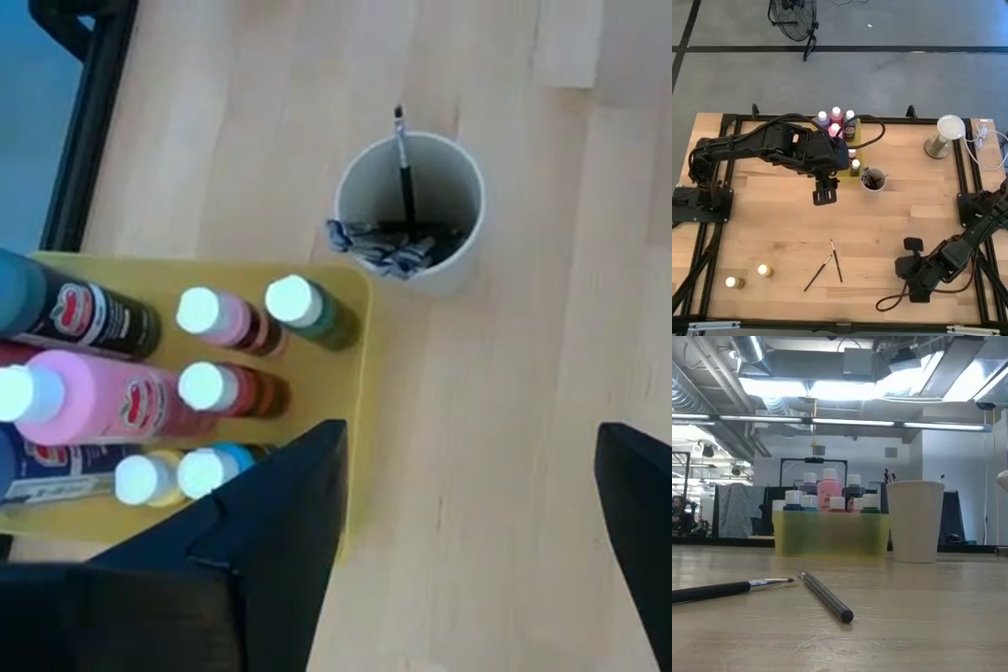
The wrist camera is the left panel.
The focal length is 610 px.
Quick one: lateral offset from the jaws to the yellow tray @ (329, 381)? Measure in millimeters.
For the yellow tray @ (329, 381): 72mm to the left.
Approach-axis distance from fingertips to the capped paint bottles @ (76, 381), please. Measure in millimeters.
185mm forward.
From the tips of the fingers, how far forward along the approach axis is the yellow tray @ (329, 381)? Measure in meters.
It's 0.300m.
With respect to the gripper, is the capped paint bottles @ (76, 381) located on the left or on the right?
Left, as far as I can tell.
